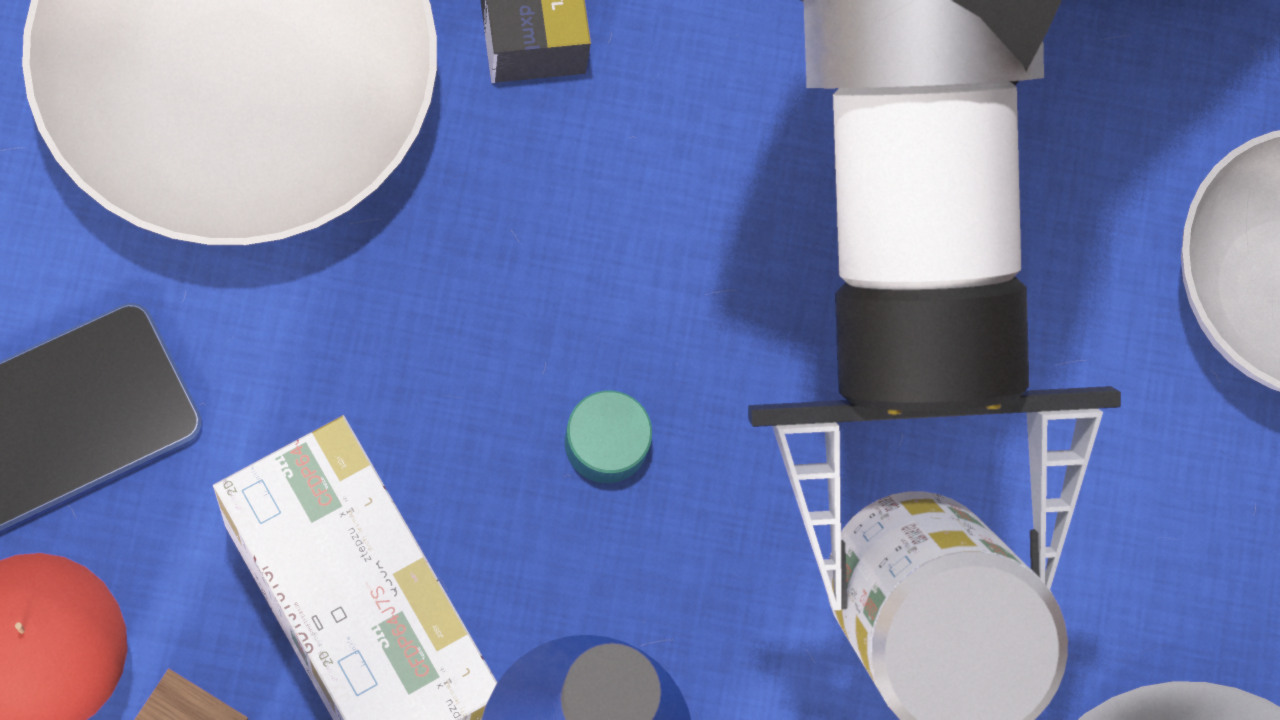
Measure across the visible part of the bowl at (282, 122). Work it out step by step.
Actual span ~ 16.4 cm
Edge pixels: (36, 122), (421, 122)
Span in pixels = 421 - 36 = 385 px
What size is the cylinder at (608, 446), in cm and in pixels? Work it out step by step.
Actual span ~ 3.9 cm
Edge pixels: (608, 391), (608, 482)
Span in pixels = 482 - 391 = 91 px
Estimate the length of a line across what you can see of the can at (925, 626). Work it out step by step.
Actual span ~ 6.3 cm
Edge pixels: (863, 664), (1027, 566)
Span in pixels = sqrt((1027 - 863)**2 + (664 - 566)**2) = 191 px
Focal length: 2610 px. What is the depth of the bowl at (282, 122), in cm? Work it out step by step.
Depth = focal length * actual span / span in pixels = 2610 * 16.4 / 385 = 111.2 cm
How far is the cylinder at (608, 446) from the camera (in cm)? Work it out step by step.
Depth = focal length * actual span / span in pixels = 2610 * 3.9 / 91 = 111.9 cm
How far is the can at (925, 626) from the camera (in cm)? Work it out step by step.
Depth = focal length * actual span / span in pixels = 2610 * 6.3 / 191 = 86.1 cm
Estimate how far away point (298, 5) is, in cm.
118.1
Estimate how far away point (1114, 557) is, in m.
1.149
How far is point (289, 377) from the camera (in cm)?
113.8
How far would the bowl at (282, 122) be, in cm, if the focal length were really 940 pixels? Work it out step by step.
Depth = focal length * actual span / span in pixels = 940 * 16.4 / 385 = 40.0 cm
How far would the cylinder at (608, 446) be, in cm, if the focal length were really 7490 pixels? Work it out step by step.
Depth = focal length * actual span / span in pixels = 7490 * 3.9 / 91 = 321.0 cm
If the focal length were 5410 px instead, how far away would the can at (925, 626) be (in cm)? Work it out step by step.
Depth = focal length * actual span / span in pixels = 5410 * 6.3 / 191 = 178.4 cm
